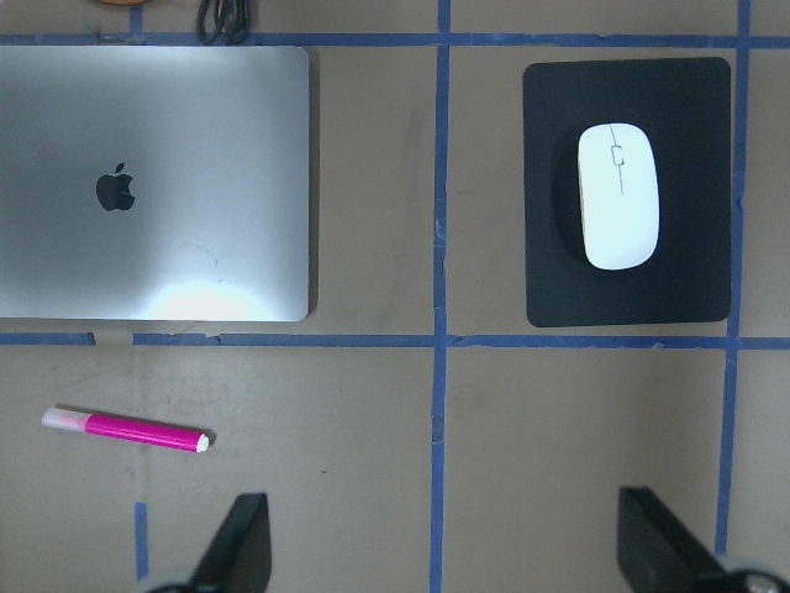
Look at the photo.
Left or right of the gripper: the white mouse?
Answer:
right
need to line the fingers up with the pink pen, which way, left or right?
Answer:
left
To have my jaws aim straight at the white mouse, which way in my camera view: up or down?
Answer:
up
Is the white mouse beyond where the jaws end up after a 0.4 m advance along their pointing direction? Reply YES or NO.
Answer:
NO
